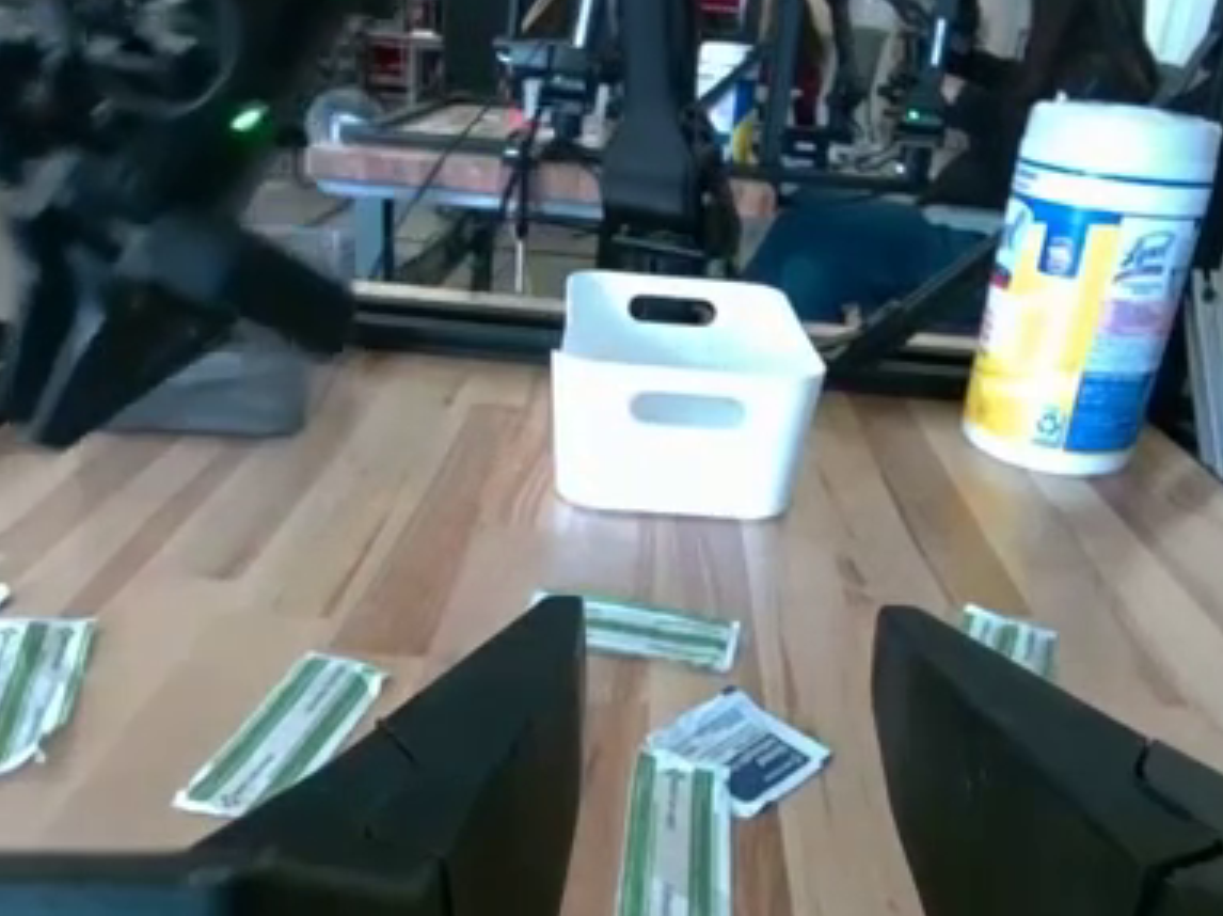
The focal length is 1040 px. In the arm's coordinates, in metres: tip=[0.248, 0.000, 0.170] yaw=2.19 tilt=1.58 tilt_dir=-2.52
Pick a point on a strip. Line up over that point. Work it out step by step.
Strip: pixel (283, 741)
Going straight down, the gripper lands: below the image
Offset right in the image ≈ -0.127 m
Offset up in the image ≈ 0.210 m
Image right, in the arm's axes = (cos(yaw), sin(yaw)) = (cos(2.19), sin(2.19)) = (-0.580, 0.814)
Image up, in the arm's axes = (-sin(yaw), cos(yaw)) = (-0.814, -0.580)
Move = offset right * image right + offset up * image up = -0.127 * (-0.580, 0.814) + 0.210 * (-0.814, -0.580) = (-0.097, -0.225) m
Goal = tip + move = (0.248, 0.000) + (-0.097, -0.225) = (0.151, -0.225) m
Distance to move = sqrt((-0.097)^2 + (-0.225)^2) = 0.245 m
Lined up before moving (within 0.02 m)? 0.245 >= 0.02, so no
